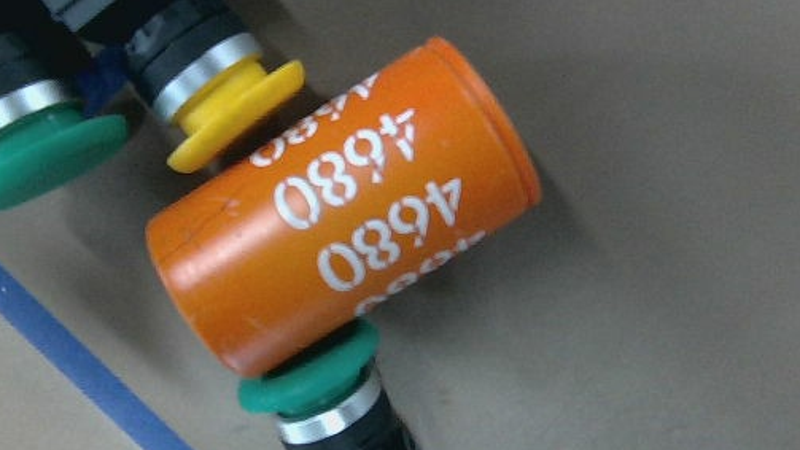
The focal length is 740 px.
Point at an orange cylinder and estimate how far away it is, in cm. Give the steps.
Position in the image: (409, 167)
Edges: (183, 313), (500, 109)
Size in pixels = sqrt((500 - 183)**2 + (313 - 109)**2) = 377 px
Physical size ~ 7.9 cm
Distance from the camera = focal length * physical size / size in pixels = 740 * 7.9 / 377 = 15.5 cm
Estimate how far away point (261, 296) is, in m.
0.155
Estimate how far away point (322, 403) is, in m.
0.177
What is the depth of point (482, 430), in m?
0.210
